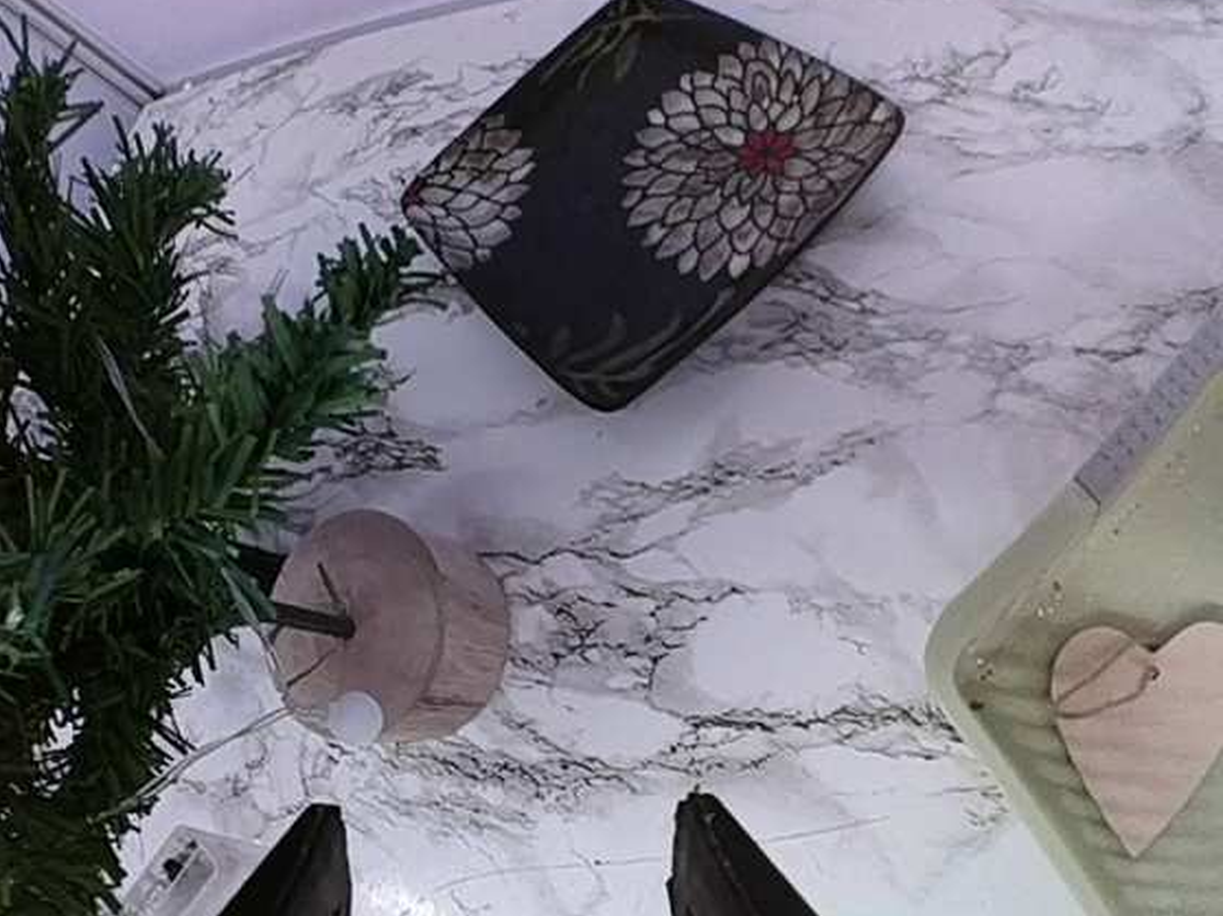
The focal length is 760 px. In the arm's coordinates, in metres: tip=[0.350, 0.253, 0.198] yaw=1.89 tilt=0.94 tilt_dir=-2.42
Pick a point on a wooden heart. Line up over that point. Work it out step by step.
Wooden heart: pixel (1138, 708)
Spot straight below the gripper: (751, 769)
Error right in the picture ≈ 0.140 m
Error up in the picture ≈ 0.000 m
Picture right, in the arm's axes = (cos(yaw), sin(yaw)) = (cos(1.89), sin(1.89)) = (-0.314, 0.949)
Picture up, in the arm's axes = (-sin(yaw), cos(yaw)) = (-0.949, -0.314)
Move = error right · picture right + error up · picture up = 0.140 · (-0.314, 0.949) + 0.000 · (-0.949, -0.314) = (-0.044, 0.133) m
Target = tip + move = (0.350, 0.253) + (-0.044, 0.133) = (0.306, 0.386) m
Distance to move = √((-0.044)² + 0.133²) = 0.140 m
Lined up before the move (within 0.02 m)? 0.140 ≥ 0.02, so no
